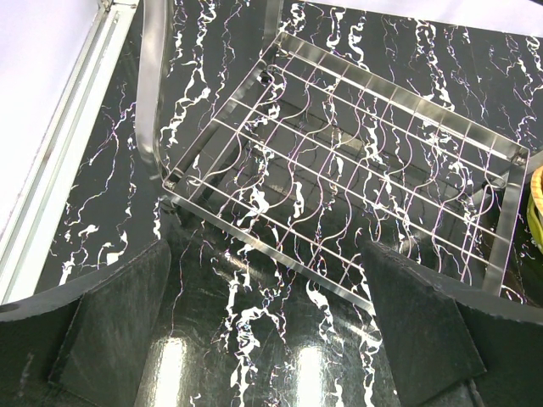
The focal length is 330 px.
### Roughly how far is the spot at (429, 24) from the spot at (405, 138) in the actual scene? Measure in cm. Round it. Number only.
28

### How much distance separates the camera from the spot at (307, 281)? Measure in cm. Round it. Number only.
40

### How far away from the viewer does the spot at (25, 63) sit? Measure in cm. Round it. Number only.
44

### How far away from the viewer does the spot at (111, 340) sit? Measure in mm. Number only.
94

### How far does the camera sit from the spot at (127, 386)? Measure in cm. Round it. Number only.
10

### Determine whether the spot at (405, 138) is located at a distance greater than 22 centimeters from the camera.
Yep.

